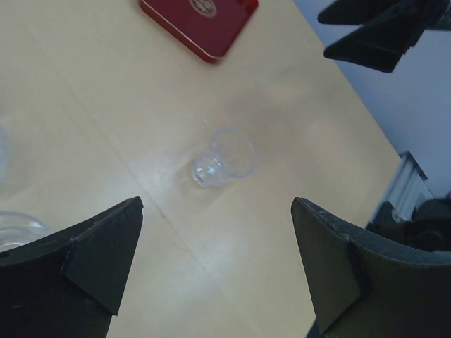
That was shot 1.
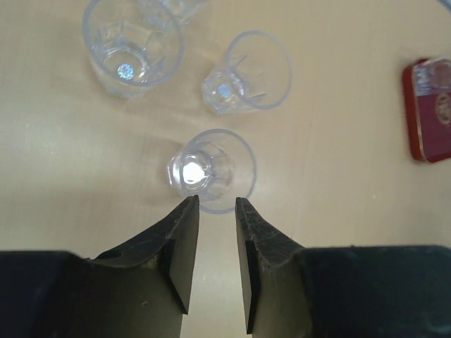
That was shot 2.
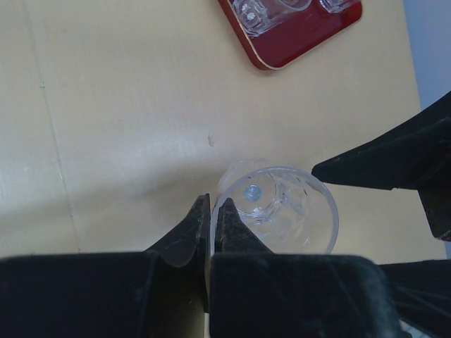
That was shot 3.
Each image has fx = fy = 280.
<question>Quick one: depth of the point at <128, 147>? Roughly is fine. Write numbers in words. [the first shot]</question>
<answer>thirty-four centimetres</answer>
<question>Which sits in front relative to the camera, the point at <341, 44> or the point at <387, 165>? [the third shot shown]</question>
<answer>the point at <387, 165></answer>
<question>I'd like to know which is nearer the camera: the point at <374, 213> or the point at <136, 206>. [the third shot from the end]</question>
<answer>the point at <136, 206></answer>
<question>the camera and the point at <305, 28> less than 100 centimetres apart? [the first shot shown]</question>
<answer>yep</answer>
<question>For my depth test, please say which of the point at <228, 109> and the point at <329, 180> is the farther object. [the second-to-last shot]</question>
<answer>the point at <329, 180></answer>
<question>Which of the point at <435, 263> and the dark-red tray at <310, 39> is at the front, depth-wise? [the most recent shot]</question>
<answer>the point at <435, 263></answer>
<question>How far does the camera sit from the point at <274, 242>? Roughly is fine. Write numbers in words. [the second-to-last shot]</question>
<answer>nine centimetres</answer>
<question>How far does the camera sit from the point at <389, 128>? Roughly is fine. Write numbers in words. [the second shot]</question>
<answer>forty-one centimetres</answer>
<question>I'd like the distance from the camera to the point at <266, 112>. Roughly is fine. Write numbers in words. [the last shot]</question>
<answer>thirty-three centimetres</answer>
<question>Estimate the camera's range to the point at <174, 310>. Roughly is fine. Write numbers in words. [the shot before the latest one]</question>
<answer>eight centimetres</answer>
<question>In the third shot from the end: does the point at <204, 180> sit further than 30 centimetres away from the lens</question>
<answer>yep</answer>
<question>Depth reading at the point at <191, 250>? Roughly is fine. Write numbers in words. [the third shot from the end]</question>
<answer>thirty-four centimetres</answer>
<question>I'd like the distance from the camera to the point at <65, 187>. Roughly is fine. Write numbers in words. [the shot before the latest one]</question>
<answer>twenty-two centimetres</answer>
